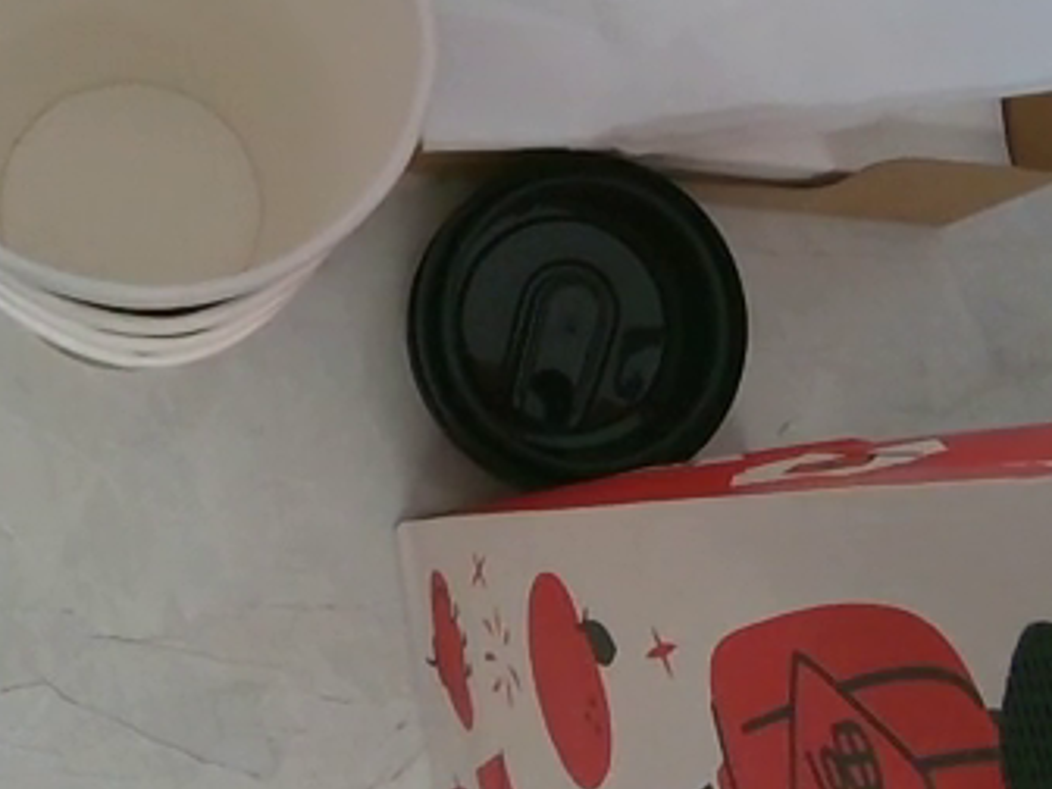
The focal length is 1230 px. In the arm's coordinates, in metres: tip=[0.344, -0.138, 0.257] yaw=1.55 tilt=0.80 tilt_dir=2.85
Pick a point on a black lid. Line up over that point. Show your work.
Black lid: pixel (580, 333)
Going straight down, the gripper lands at: (150, 641)
Offset right in the picture ≈ 0.111 m
Offset up in the picture ≈ 0.080 m
Picture right, in the arm's axes = (cos(yaw), sin(yaw)) = (cos(1.55), sin(1.55)) = (0.021, 1.000)
Picture up, in the arm's axes = (-sin(yaw), cos(yaw)) = (-1.000, 0.021)
Move = offset right × picture right + offset up × picture up = 0.111 × (0.021, 1.000) + 0.080 × (-1.000, 0.021) = (-0.078, 0.113) m
Goal = tip + move = (0.344, -0.138) + (-0.078, 0.113) = (0.266, -0.025) m
Distance to move = √((-0.078)² + 0.113²) = 0.137 m
Lined up before the move (within 0.02 m)? 0.137 ≥ 0.02, so no
